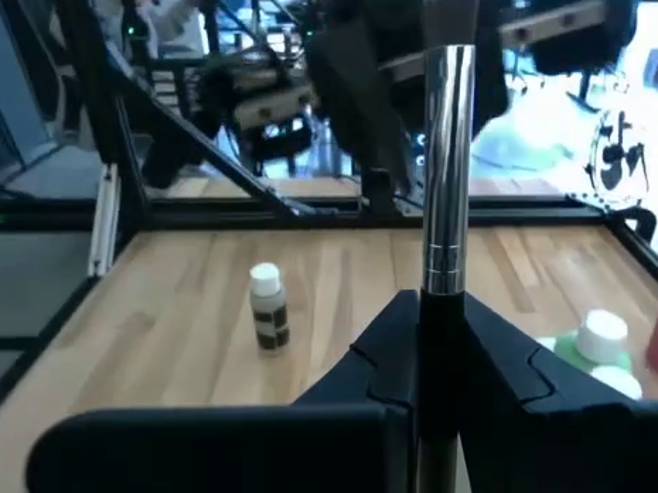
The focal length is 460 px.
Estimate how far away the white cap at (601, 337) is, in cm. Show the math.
True span ≈ 3.2 cm
Edges: (591, 358), (613, 314)
Span in the image = sqrt((613 - 591)^2 + (358 - 314)^2) = 49 px
Depth = focal length * true span / span in the image = 460 * 3.2 / 49 = 30.0 cm
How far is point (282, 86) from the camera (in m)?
0.215
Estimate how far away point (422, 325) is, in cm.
8.7
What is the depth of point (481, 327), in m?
0.085
